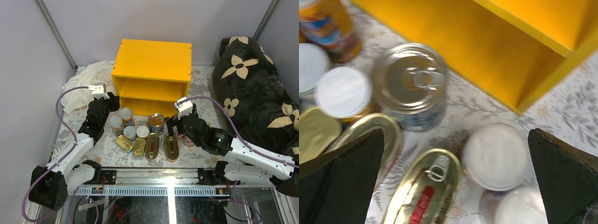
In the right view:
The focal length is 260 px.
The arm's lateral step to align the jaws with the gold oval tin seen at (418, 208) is 4.7 centimetres left.
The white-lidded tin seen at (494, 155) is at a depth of 24.9 centimetres.
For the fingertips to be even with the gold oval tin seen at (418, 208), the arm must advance 1.8 centimetres.
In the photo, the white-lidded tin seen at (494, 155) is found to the right of the gripper.
